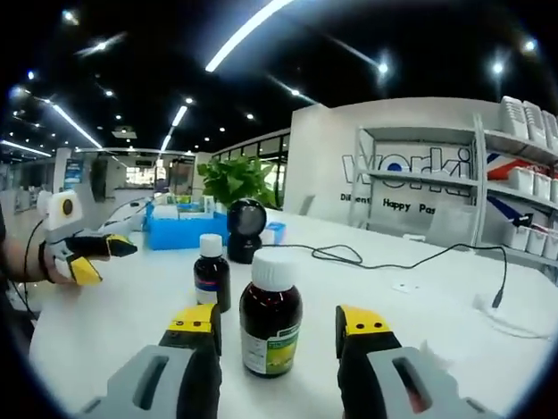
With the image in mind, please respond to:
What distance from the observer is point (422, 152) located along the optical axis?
1848 mm

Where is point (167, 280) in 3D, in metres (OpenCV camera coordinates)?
(-0.192, 0.118, 0.266)

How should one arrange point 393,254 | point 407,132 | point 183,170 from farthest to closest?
point 183,170 > point 407,132 > point 393,254

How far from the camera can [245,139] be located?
582.3 centimetres

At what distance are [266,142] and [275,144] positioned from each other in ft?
1.37

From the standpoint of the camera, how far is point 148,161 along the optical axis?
203.50 inches

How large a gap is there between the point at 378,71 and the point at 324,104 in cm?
127.8

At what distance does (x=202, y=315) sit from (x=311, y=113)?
3612 millimetres

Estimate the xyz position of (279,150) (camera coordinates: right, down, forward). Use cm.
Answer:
(-0.4, -152.0, 470.9)

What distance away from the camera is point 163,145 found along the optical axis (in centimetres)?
570.0

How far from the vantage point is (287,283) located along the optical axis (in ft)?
0.38

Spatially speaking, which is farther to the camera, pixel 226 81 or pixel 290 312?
pixel 226 81

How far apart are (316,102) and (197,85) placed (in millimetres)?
2252

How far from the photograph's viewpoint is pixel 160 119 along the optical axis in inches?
158.75

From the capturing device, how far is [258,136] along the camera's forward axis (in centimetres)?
540.9

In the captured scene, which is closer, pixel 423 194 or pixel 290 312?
pixel 290 312

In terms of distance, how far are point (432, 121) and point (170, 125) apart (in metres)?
6.08

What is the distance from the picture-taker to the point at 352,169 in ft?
8.96

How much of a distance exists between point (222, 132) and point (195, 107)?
64.98 inches

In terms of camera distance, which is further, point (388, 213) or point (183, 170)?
point (183, 170)

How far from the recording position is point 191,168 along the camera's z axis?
6275mm

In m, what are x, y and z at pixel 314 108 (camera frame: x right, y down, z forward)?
(0.639, -1.857, 3.070)

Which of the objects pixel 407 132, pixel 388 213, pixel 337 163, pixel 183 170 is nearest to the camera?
pixel 407 132
